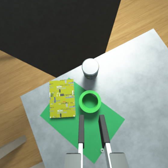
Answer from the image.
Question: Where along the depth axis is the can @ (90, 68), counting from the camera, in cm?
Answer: Approximately 35.3 cm.

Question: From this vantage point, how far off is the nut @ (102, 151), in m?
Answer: 0.403 m from the camera.

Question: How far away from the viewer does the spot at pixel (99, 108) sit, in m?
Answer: Looks like 0.433 m.

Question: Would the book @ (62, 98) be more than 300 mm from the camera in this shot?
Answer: Yes.

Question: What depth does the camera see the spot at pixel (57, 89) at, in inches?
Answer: Close to 17.8 in.

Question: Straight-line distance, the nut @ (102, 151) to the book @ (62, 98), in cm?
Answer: 31.4 cm or so.

